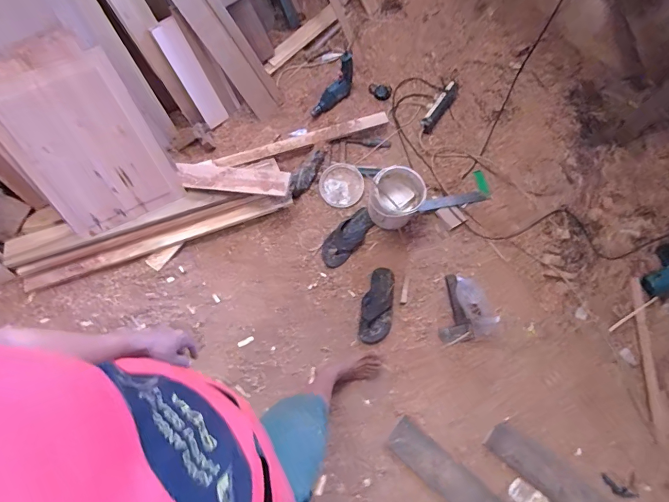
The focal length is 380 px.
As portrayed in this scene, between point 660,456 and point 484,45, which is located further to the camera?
point 484,45

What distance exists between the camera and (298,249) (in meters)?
1.594

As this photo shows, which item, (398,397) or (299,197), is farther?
(299,197)

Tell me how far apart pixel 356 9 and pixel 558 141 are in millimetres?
1239

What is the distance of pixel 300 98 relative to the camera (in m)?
1.826

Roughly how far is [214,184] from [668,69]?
6.374 feet

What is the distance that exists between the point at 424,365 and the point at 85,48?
5.165ft

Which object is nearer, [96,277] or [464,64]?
[96,277]

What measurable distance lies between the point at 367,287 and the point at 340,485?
69.9cm

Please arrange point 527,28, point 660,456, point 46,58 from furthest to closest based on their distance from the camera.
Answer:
point 527,28 → point 660,456 → point 46,58

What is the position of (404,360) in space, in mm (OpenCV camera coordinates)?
(262, 412, 1446)

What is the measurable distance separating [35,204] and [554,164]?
2.250 m

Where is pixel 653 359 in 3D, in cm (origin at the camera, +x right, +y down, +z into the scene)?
(122.6, 41.6, 148.1)

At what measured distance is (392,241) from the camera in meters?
1.600

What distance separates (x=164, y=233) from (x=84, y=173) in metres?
0.344

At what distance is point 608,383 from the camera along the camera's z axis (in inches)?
56.55

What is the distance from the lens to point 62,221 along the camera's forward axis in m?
1.545

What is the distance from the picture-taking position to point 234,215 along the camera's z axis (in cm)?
156.8

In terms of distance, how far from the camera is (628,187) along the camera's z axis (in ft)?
5.484

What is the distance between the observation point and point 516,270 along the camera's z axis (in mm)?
1601

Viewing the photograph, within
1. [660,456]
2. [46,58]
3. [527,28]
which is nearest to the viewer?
[46,58]

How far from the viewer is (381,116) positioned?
5.783 ft

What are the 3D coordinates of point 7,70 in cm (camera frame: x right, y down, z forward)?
(-101.1, -55.8, 119.0)
